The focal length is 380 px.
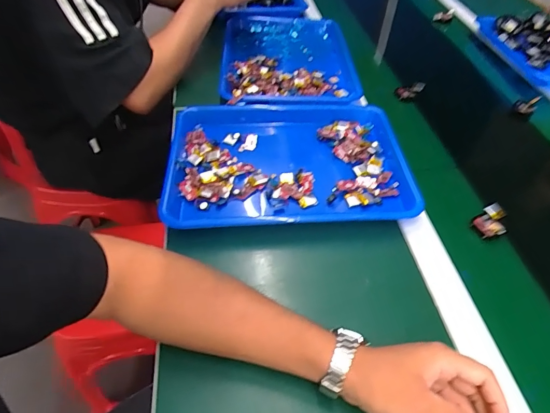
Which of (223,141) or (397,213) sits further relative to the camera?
(223,141)

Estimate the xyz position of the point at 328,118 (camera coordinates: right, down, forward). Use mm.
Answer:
(88, -144, 609)

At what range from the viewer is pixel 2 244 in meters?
0.298

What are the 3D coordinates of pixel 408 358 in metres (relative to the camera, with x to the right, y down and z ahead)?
(0.110, 0.124, 0.300)

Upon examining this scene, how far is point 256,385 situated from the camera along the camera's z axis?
0.346 meters

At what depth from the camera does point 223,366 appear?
0.352m

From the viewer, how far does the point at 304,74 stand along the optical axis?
2.253 ft

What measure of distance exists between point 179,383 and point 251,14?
786 mm

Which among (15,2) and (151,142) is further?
(151,142)

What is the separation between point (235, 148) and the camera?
0.572 m

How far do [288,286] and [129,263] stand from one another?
17.2 centimetres

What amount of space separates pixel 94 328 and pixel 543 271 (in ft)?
4.114

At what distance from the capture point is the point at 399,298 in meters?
0.422

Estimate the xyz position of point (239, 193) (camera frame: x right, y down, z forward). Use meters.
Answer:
(-0.046, -0.018, 0.508)

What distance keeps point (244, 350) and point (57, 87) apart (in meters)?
0.522

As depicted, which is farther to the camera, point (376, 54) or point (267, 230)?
point (376, 54)

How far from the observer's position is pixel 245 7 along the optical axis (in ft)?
2.836

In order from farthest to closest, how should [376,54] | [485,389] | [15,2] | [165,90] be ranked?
[376,54]
[165,90]
[15,2]
[485,389]

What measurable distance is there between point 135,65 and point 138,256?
36.5 cm

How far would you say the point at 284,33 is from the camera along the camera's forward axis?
838 mm

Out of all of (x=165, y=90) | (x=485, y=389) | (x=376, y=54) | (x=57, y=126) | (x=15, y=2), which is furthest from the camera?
(x=376, y=54)

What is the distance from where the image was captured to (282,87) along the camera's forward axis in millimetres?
685

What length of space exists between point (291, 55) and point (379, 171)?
0.383 meters
